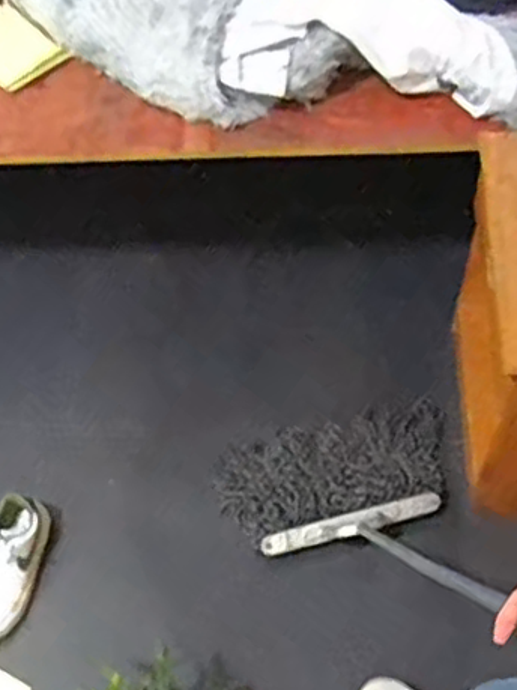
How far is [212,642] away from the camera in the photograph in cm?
145.4

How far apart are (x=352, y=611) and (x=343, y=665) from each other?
0.317ft

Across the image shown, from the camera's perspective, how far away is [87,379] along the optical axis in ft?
5.122

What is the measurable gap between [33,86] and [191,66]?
297 millimetres

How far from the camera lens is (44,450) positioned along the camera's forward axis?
1.553m

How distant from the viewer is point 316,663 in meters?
1.432

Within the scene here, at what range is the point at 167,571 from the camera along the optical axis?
1.480 meters

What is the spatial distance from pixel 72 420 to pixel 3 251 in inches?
15.90

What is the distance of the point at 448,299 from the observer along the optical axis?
1.526m

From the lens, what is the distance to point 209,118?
1.420 m

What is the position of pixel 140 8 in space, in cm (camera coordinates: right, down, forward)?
(-19.2, -52.6, 148.0)

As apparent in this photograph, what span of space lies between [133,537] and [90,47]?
0.815 m

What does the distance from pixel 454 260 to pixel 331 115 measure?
1.022 ft

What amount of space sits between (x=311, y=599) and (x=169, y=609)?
252 millimetres

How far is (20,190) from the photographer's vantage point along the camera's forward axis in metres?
1.670

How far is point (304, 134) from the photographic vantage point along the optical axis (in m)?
1.430

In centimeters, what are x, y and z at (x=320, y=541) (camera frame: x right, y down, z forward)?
(10.4, 33.4, 142.1)

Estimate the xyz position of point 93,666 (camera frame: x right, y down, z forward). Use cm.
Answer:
(-28.4, 55.5, 141.4)
